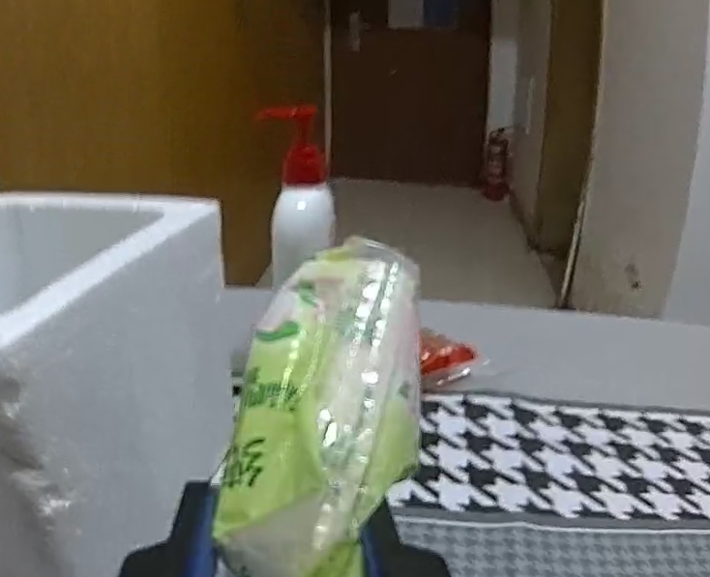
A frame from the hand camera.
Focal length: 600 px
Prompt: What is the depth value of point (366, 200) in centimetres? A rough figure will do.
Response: The depth of point (366, 200) is 358 cm.

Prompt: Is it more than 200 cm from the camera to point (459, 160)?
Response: yes

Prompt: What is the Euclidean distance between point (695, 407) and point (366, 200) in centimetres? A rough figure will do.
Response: Straight-line distance, point (695, 407) to point (366, 200): 322 cm.

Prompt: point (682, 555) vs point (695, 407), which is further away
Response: Seen from the camera, of point (682, 555) and point (695, 407) the further one is point (695, 407).

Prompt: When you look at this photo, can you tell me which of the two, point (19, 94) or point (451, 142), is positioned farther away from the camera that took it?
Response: Checking point (19, 94) against point (451, 142), the farther from the camera turns out to be point (451, 142).

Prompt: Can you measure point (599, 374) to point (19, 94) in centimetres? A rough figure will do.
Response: From point (599, 374) to point (19, 94) it is 159 cm.

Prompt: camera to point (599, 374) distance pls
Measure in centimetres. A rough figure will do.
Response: The distance between the camera and point (599, 374) comes out to 47 cm.

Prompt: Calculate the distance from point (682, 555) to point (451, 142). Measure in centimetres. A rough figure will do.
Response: The distance separating point (682, 555) and point (451, 142) is roughly 376 cm.

